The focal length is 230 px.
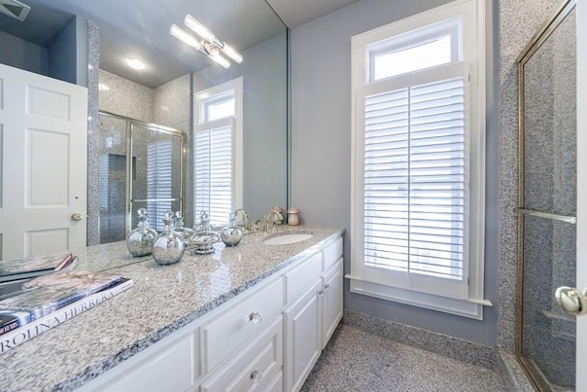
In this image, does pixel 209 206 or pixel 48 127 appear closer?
pixel 48 127

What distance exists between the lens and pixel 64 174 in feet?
2.63

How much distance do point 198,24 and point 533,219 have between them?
2.14 m

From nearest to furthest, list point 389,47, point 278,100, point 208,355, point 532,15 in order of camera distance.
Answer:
point 208,355 → point 532,15 → point 389,47 → point 278,100

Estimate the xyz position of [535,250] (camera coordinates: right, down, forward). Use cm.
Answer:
(130, 29, 124)

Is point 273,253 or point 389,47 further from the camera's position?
point 389,47

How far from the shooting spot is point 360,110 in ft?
5.71

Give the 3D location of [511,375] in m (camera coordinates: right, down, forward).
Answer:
(1.15, 0.95, 1.21)

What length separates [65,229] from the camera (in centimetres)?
82

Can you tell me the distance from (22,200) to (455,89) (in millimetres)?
2087

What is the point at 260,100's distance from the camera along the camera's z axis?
6.06ft

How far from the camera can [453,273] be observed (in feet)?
4.74

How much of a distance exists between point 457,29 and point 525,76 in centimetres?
52

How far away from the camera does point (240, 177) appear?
1659 mm

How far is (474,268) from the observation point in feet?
4.66

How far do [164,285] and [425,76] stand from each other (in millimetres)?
1839

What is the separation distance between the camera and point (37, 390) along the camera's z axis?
0.34 metres

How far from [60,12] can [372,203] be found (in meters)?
1.79

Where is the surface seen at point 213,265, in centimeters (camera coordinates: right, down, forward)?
(-33, 29, 96)

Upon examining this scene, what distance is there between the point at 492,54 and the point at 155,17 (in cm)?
188

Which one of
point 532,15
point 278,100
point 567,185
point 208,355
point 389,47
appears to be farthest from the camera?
point 278,100

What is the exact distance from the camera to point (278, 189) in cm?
203
